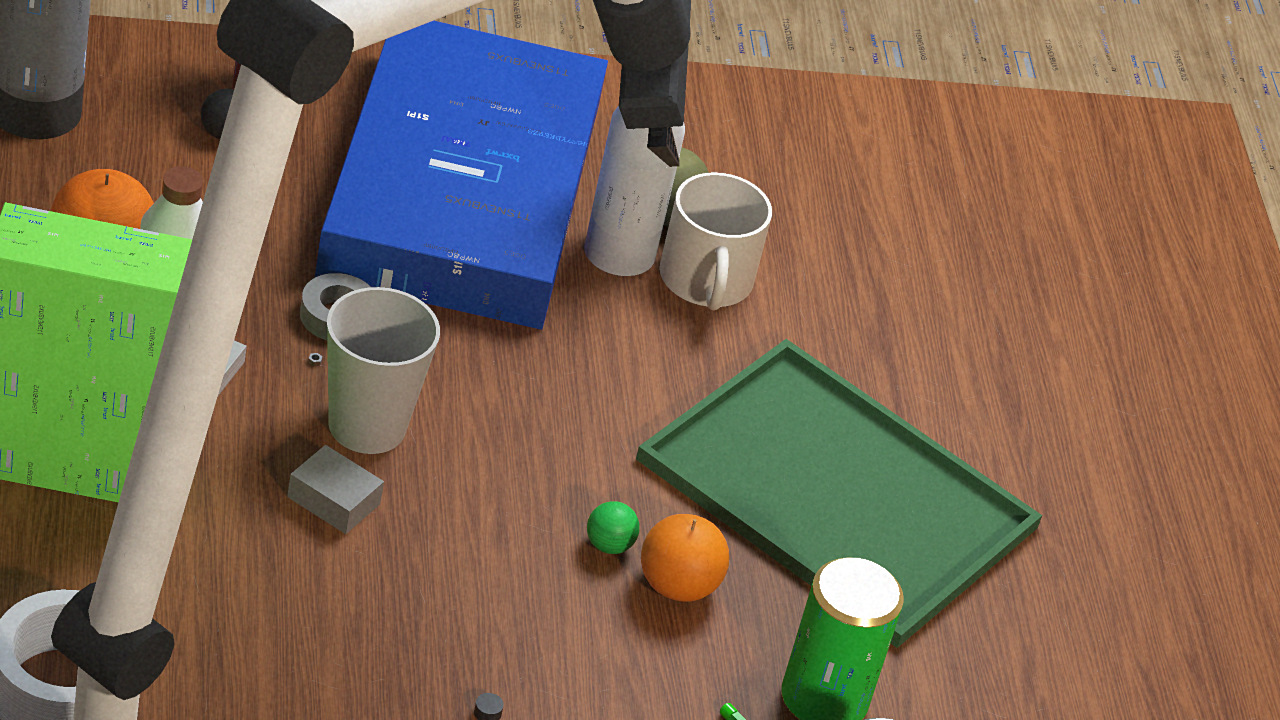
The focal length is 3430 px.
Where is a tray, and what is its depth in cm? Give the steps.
Location: (838, 482)
Edges: (710, 394), (972, 583)
Apparent size = sqrt((972 - 710)**2 + (583 - 394)**2) = 323 px
Actual size ~ 26.3 cm
Depth = focal length * actual size / apparent size = 3430 * 26.3 / 323 = 279.3 cm
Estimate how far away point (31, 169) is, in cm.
279.6
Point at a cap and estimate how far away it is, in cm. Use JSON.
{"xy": [488, 707], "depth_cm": 244.9}
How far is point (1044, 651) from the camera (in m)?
2.599
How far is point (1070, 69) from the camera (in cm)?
418.2
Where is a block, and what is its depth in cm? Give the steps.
Location: (335, 489)
Edges: (300, 466), (371, 511)
Apparent size = sqrt((371 - 300)**2 + (511 - 466)**2) = 84 px
Actual size ~ 6.3 cm
Depth = focal length * actual size / apparent size = 3430 * 6.3 / 84 = 257.2 cm
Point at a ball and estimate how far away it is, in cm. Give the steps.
Location: (613, 527)
Edges: (587, 527), (639, 527)
Apparent size = 639 - 587 = 52 px
Actual size ~ 3.9 cm
Depth = focal length * actual size / apparent size = 3430 * 3.9 / 52 = 257.2 cm
